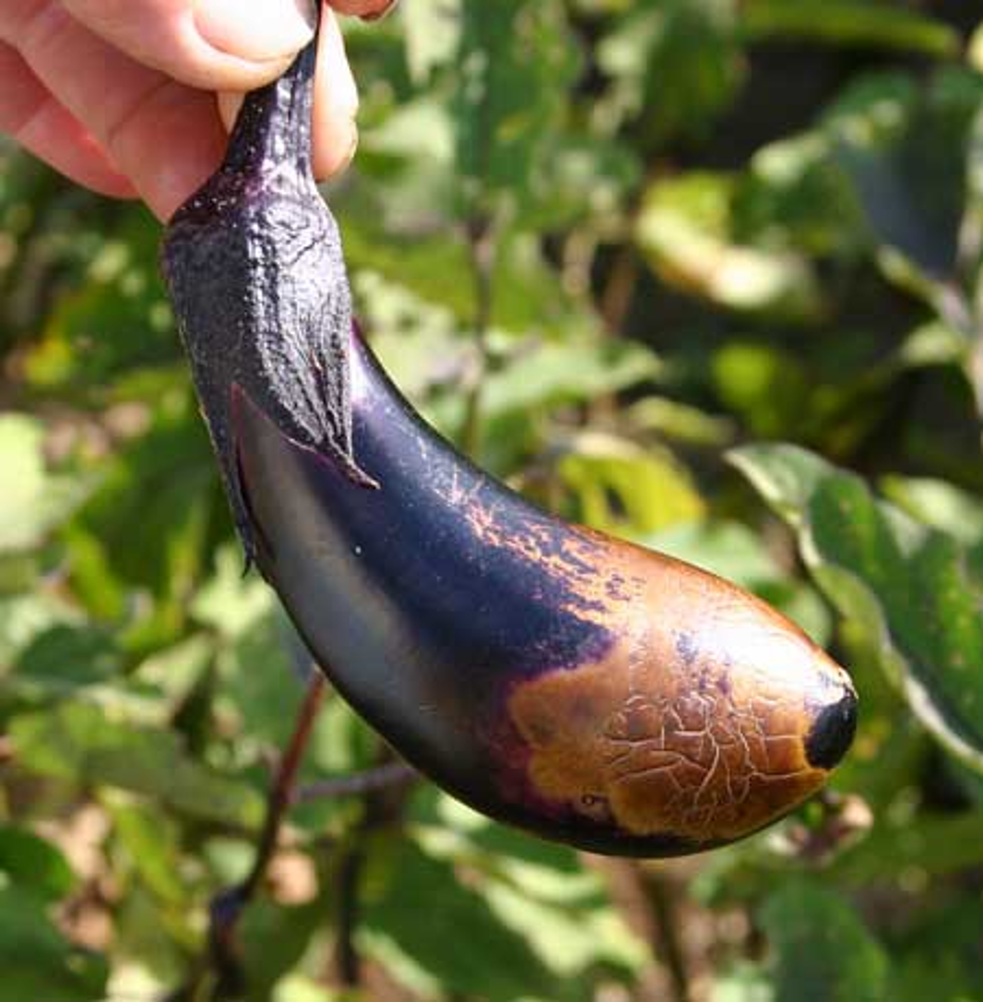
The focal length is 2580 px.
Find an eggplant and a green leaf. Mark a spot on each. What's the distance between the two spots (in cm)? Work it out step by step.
Eggplant: at (470, 557), depth ≈ 39.4 cm
Green leaf: at (129, 762), depth ≈ 56.1 cm
Gap in the image plane ≈ 9.0 cm
Depth gap = 56.1 − 39.4 = 16.7 cm
Distance = √(gap in the image plane² + depth gap²) = √(9.0² + 16.7²) = 19.0 cm
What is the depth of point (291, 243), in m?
0.40
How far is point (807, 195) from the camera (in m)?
0.81
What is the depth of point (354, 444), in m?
0.40
